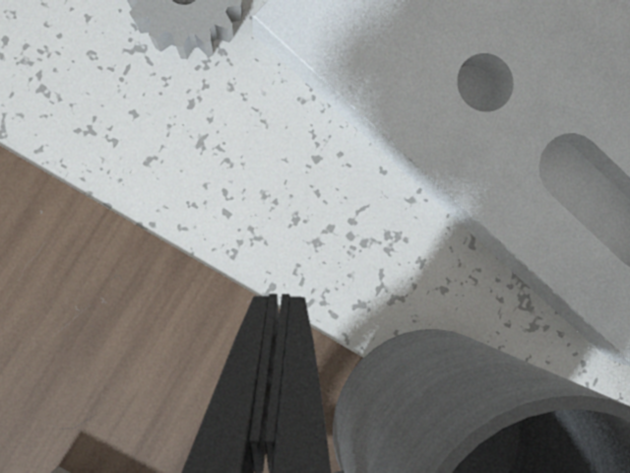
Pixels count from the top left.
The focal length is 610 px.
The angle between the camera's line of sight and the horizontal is 84°.
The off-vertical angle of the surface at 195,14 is 90°.
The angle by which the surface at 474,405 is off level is 90°.
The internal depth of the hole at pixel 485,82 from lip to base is 1.6 cm.
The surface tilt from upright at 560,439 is 0°.
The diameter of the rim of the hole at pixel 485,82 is 2.2 cm.
